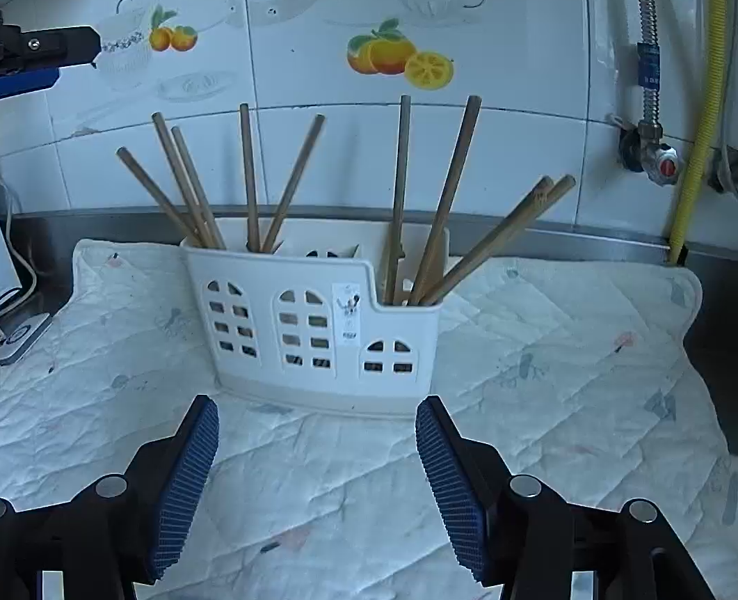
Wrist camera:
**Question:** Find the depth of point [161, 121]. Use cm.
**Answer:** 24.9 cm

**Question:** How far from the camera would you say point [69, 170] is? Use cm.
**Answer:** 47.7 cm

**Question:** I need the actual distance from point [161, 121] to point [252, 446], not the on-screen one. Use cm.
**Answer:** 25.2 cm

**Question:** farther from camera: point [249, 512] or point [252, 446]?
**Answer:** point [252, 446]

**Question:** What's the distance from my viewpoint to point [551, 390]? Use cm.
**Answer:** 36.2 cm

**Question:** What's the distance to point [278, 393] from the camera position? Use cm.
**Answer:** 35.0 cm

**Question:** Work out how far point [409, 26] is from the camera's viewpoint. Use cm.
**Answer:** 33.6 cm

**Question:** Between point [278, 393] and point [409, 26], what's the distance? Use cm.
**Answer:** 35.1 cm

